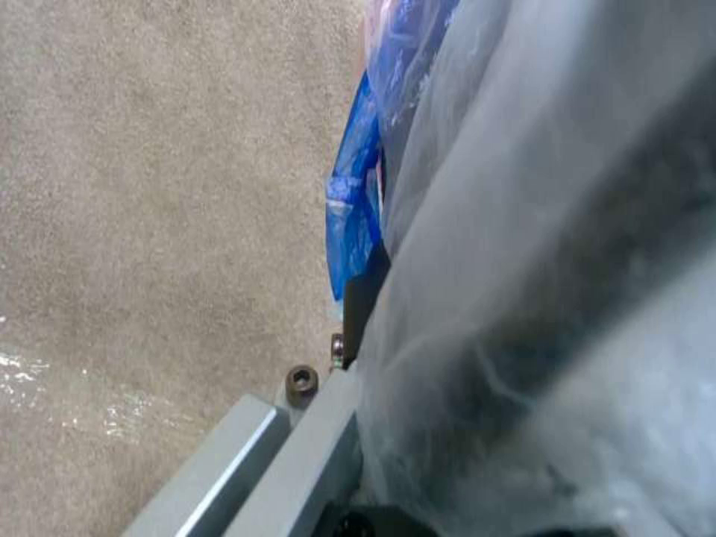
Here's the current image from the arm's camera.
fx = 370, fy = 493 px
From the camera, how far is the surface at x=191, y=99? Reply in plain English. The depth at the surface at x=191, y=99 is 36.4 centimeters.
Camera-to-surface at x=87, y=102 range? Reply in plain English. The camera sees the surface at x=87, y=102 at a depth of 32.7 centimeters.
Let me know the depth of the surface at x=80, y=29. Reply in plain English. The camera sees the surface at x=80, y=29 at a depth of 31.9 centimeters.
Are the camera and the surface at x=130, y=221 less than 18 centimeters apart? Nope.
Distance between the surface at x=80, y=29 and the surface at x=130, y=221 please
Reply in plain English. The Euclidean distance from the surface at x=80, y=29 to the surface at x=130, y=221 measures 13.2 centimeters.
The surface at x=63, y=334: more than 10 centimeters from the lens or not? Yep.
Along the viewing direction, how far away is the surface at x=31, y=215? Reply in plain English. The distance from the camera to the surface at x=31, y=215 is 31.7 centimeters.
What distance is the surface at x=110, y=171 from the camera at? Reply in plain English. The photo places the surface at x=110, y=171 at a depth of 34.0 centimeters.
